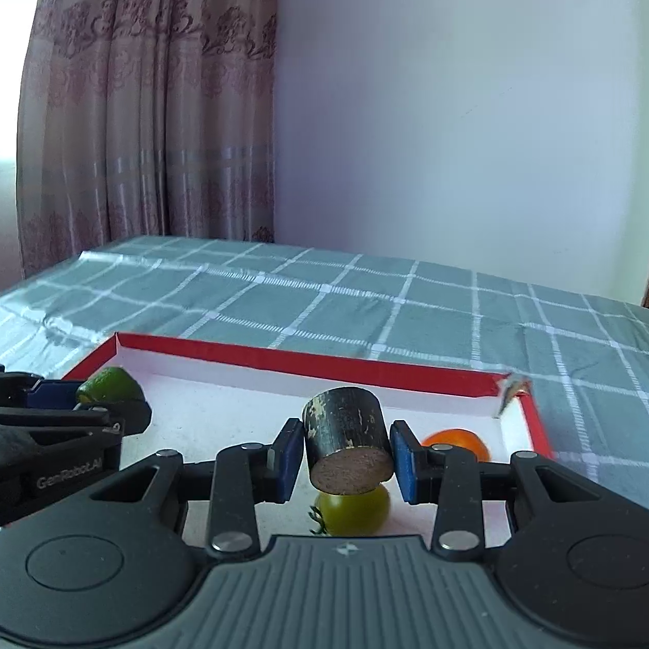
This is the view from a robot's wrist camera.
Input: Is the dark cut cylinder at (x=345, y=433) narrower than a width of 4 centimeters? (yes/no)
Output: yes
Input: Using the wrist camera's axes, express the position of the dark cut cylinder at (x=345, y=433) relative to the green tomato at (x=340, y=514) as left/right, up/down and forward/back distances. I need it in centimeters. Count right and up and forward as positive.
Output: 0.3, 5.2, -4.5
